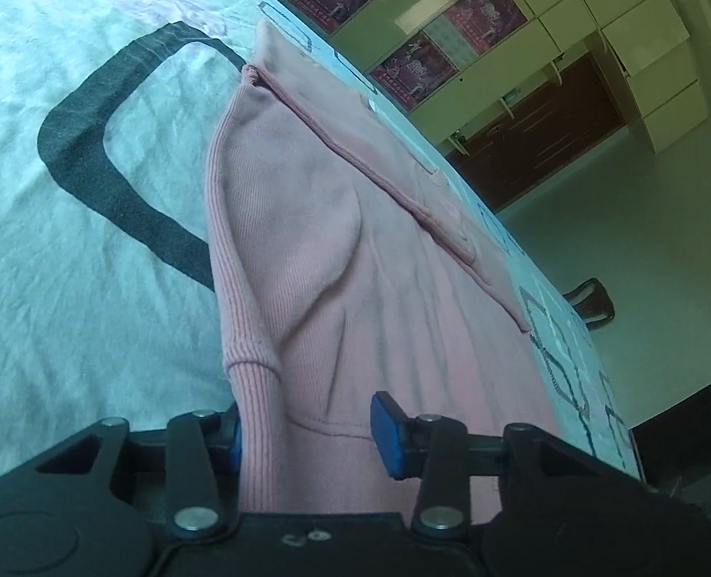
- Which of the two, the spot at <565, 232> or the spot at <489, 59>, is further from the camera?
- The spot at <565, 232> is deeper.
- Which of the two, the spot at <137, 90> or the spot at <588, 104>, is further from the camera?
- The spot at <588, 104> is deeper.
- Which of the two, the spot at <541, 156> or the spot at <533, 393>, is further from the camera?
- The spot at <541, 156> is deeper.
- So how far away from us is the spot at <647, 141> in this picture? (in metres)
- Maybe 2.82 m.
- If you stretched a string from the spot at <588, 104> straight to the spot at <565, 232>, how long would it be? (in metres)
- roughly 1.18 m
